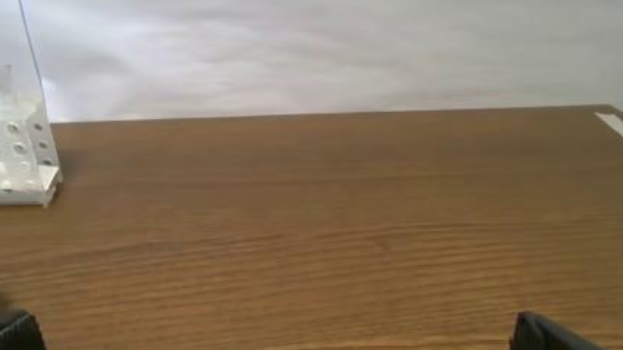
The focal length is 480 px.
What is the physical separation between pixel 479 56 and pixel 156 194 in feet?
1.463

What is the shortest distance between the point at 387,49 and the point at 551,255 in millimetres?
323

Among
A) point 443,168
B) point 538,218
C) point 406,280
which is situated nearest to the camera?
point 406,280

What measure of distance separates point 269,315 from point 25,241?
0.219m

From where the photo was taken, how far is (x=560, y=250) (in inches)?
16.25

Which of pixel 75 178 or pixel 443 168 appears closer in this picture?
pixel 75 178

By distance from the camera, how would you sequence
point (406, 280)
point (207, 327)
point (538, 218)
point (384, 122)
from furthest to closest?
point (384, 122) > point (538, 218) > point (406, 280) > point (207, 327)

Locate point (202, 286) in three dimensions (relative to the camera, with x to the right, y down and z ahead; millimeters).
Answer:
(-82, 83, 349)

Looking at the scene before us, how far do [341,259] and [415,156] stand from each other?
20.5 centimetres

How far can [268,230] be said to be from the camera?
1.358 feet

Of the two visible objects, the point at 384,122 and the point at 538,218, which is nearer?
the point at 538,218

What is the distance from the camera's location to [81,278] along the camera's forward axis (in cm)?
34.8

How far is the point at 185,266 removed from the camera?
36.8 cm

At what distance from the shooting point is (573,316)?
34.7 centimetres

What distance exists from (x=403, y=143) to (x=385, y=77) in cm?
10.7

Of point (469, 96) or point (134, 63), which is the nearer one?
point (134, 63)

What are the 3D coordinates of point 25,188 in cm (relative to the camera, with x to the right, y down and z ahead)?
(-25.9, 1.3, 41.5)

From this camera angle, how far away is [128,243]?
0.388m

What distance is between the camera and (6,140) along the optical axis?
1.282 feet

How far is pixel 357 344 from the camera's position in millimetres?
313

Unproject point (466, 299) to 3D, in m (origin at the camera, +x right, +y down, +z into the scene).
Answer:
(0.112, 0.091, 0.355)

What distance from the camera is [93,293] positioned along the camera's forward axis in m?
0.335
